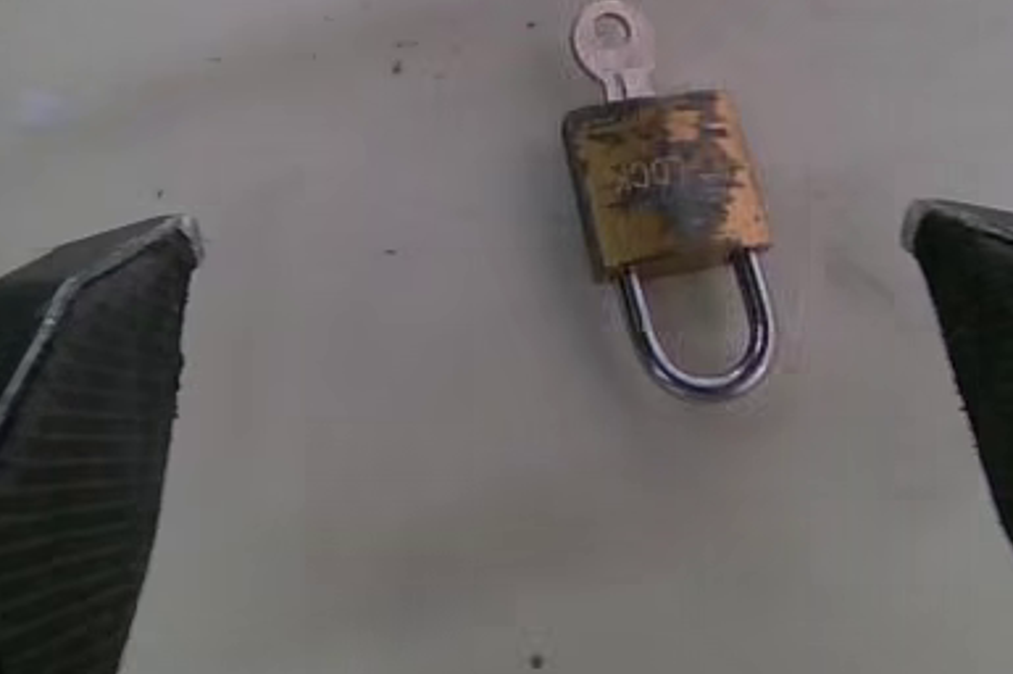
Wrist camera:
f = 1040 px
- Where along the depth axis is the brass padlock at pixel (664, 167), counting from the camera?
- approx. 13.8 centimeters
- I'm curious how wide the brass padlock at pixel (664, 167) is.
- approx. 2.3 centimeters
